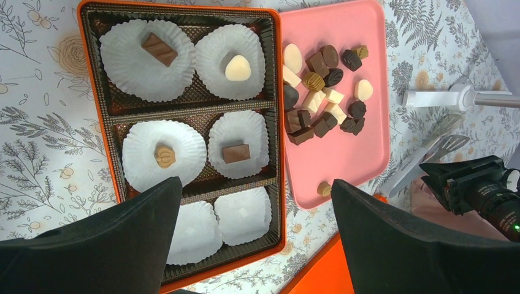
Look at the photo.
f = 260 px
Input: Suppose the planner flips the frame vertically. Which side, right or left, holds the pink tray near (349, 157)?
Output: right
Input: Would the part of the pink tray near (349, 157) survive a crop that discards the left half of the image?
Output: yes
